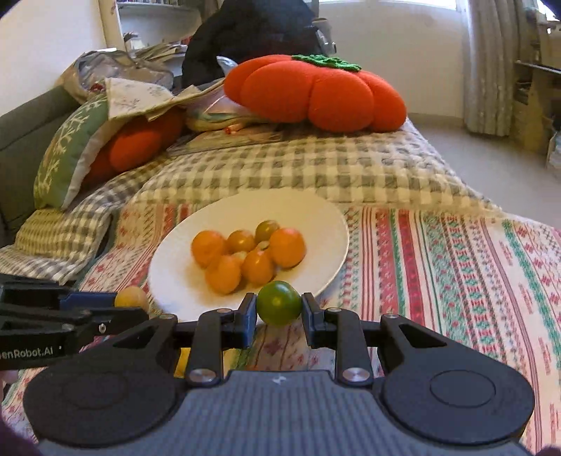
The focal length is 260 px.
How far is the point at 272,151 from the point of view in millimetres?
400

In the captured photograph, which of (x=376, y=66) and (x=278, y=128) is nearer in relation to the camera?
(x=278, y=128)

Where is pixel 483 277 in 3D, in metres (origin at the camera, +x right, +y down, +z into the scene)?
(0.221, 0.043, 0.214)

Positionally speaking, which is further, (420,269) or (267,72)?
(267,72)

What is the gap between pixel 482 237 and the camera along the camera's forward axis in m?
0.25

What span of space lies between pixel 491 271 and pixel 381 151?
8.68 inches

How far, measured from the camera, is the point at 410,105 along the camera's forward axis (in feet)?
5.66

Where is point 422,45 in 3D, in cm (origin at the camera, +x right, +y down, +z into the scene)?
(111.1, -148.5, 135.8)

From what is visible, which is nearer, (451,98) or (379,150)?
(379,150)

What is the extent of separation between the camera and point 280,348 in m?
0.21

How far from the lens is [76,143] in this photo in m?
0.39

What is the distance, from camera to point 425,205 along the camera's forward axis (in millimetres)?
291

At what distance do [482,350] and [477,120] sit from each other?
2.07 meters

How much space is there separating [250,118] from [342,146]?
253 millimetres

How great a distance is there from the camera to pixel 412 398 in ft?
0.13

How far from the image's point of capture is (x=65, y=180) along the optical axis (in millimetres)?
383

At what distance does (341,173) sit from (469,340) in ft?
0.81

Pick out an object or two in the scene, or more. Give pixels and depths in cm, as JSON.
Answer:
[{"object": "yellow-brown fruit", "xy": [132, 297], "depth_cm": 15.7}, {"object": "checked cover", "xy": [298, 168], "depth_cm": 34.6}, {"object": "big orange tomato-shaped cushion", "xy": [315, 91], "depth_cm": 36.3}]
